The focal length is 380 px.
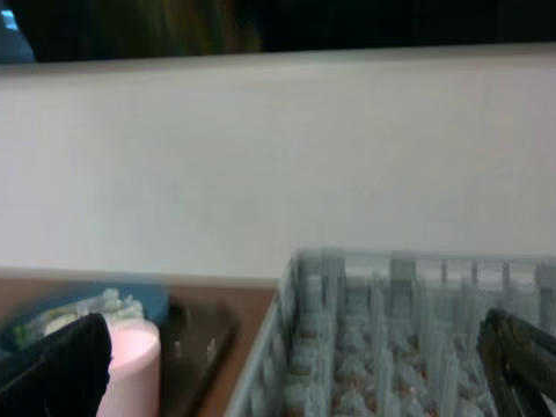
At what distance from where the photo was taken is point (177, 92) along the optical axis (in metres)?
0.607

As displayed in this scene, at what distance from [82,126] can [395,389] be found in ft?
2.025

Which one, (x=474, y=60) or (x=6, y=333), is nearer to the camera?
(x=6, y=333)

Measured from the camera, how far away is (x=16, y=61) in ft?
2.195

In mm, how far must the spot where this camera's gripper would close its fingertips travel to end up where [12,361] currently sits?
57

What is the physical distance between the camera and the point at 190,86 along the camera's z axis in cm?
60.2

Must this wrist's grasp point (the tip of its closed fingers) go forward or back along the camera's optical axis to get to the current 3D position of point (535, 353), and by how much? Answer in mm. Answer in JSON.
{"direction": "back", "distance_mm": 25}

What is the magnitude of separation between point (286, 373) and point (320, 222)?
0.904 feet

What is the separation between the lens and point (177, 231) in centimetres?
66.6

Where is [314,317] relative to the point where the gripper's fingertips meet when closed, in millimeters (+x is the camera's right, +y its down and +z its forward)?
(49, 117, 426)

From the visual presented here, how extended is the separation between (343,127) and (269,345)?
363mm

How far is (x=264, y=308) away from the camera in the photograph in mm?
577

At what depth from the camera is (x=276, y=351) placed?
367 millimetres

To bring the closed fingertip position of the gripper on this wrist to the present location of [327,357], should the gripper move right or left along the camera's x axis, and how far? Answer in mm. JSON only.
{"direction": "right", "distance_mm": 52}

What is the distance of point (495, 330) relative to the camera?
3.26 inches

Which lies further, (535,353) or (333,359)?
(333,359)

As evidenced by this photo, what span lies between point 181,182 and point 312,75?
0.909ft

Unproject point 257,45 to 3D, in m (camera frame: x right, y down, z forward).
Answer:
(-0.032, -0.262, 0.602)

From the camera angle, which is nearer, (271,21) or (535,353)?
(535,353)

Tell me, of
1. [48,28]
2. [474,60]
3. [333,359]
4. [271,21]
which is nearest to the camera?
[333,359]

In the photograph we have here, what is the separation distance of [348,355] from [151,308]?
0.913ft

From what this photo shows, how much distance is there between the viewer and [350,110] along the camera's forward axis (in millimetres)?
574

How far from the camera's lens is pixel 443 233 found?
59.8cm

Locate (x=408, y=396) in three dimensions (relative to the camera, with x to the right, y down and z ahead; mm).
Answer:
(133, 192, 378)

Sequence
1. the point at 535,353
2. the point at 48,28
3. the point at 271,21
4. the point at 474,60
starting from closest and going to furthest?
the point at 535,353 < the point at 474,60 < the point at 271,21 < the point at 48,28

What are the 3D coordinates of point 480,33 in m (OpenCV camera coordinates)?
(0.303, -0.262, 0.549)

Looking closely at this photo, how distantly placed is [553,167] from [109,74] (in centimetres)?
71.0
